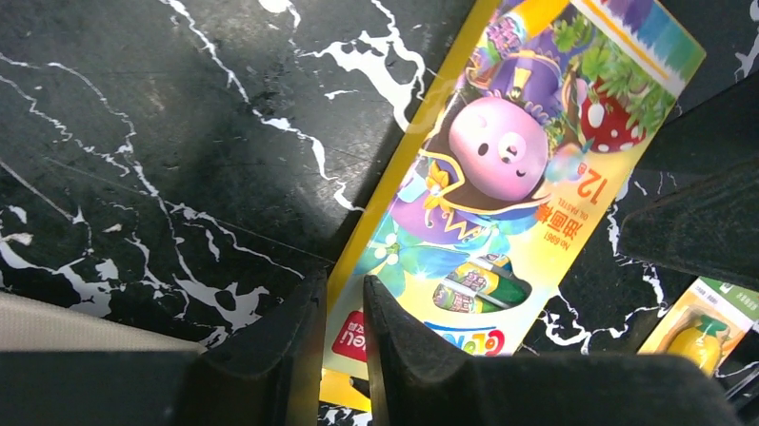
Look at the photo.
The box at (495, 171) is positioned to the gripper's right.
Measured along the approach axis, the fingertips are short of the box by 3 cm.
